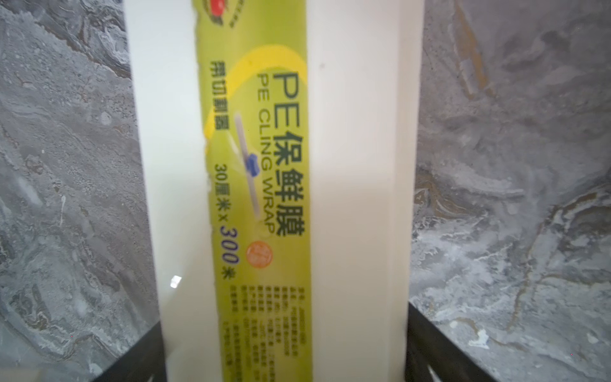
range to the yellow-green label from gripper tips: 7.3 centimeters
